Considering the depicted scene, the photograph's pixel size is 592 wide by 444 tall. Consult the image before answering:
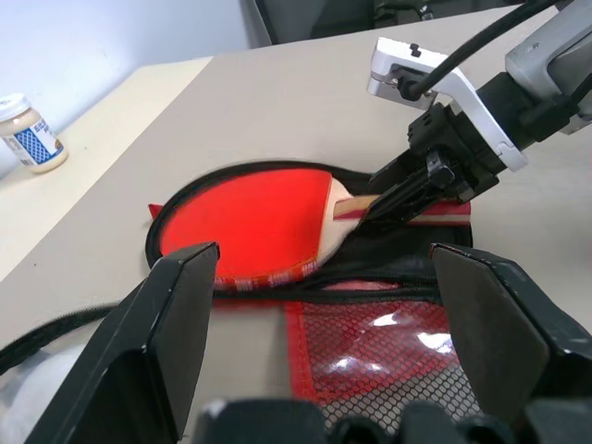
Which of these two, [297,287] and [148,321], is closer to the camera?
[148,321]

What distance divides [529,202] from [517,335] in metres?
0.26

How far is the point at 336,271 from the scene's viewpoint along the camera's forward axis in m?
0.27

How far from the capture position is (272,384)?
224 millimetres

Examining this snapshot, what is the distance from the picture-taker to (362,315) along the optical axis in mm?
235

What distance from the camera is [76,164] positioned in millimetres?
573

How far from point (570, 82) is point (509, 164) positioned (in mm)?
48

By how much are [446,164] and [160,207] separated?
28.4 cm

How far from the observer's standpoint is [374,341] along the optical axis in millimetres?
221

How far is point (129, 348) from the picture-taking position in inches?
2.30

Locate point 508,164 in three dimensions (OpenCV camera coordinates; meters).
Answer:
(0.118, -0.033, 0.201)

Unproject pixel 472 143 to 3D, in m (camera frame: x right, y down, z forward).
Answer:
(0.102, -0.046, 0.210)

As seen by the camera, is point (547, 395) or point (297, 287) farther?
point (297, 287)

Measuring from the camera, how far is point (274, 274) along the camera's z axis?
10.66 inches

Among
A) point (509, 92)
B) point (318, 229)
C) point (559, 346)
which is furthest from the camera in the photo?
point (318, 229)

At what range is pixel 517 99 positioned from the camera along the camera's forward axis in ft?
0.65

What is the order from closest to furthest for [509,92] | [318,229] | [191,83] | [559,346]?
[559,346]
[509,92]
[318,229]
[191,83]

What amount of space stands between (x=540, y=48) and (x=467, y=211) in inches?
4.19

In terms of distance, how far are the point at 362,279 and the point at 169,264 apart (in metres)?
0.19

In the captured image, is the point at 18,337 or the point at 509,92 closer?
the point at 509,92

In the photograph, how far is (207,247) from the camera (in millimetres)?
95

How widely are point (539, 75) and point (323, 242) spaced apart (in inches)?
6.51

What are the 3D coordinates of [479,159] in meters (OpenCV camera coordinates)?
(0.108, -0.038, 0.212)
